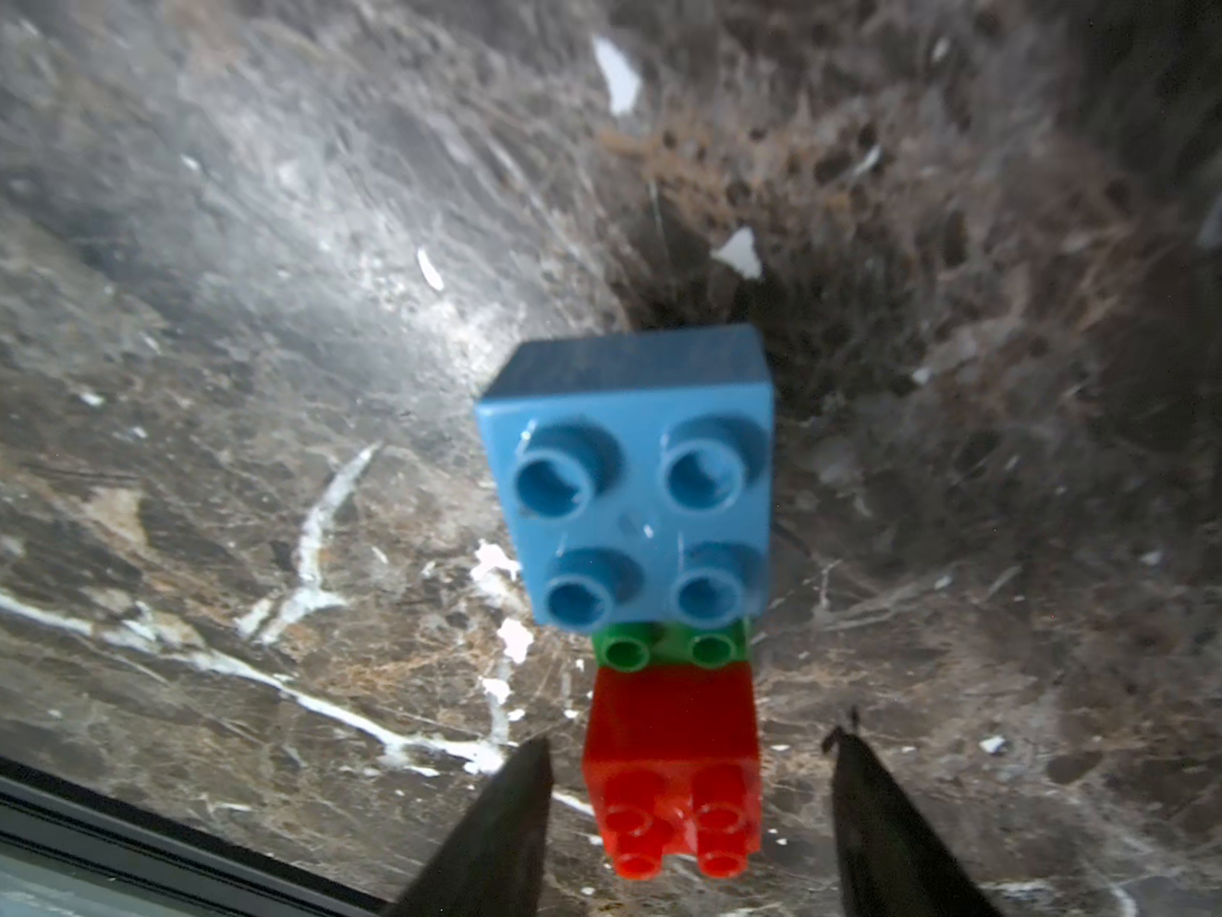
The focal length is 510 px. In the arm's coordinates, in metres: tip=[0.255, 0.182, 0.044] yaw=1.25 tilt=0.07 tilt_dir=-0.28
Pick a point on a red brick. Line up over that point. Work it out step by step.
Red brick: pixel (670, 754)
Going straight down, the gripper lands at: (685, 764)
Error right in the picture ≈ -0.003 m
Error up in the picture ≈ 0.008 m
Picture right, in the arm's axes = (cos(yaw), sin(yaw)) = (cos(1.25), sin(1.25)) = (0.315, 0.949)
Picture up, in the arm's axes = (-sin(yaw), cos(yaw)) = (-0.949, 0.315)
Move = error right × picture right + error up × picture up = -0.003 × (0.315, 0.949) + 0.008 × (-0.949, 0.315) = (-0.009, 0.000) m
Goal = tip + move = (0.255, 0.182) + (-0.009, 0.000) = (0.246, 0.182) m
Distance to move = √((-0.009)² + 0.000²) = 0.009 m
Lined up already (within 0.02 m)? 0.009 < 0.02, so yes
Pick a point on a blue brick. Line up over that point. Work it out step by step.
Blue brick: pixel (630, 477)
Going straight down, the gripper lands at: (685, 764)
Error right in the picture ≈ -0.007 m
Error up in the picture ≈ 0.062 m
Picture right, in the arm's axes = (cos(yaw), sin(yaw)) = (cos(1.25), sin(1.25)) = (0.315, 0.949)
Picture up, in the arm's axes = (-sin(yaw), cos(yaw)) = (-0.949, 0.315)
Move = error right × picture right + error up × picture up = -0.007 × (0.315, 0.949) + 0.062 × (-0.949, 0.315) = (-0.061, 0.013) m
Goal = tip + move = (0.255, 0.182) + (-0.061, 0.013) = (0.194, 0.195) m
Distance to move = √((-0.061)² + 0.013²) = 0.062 m
Lined up already (within 0.02 m)? 0.062 ≥ 0.02, so no
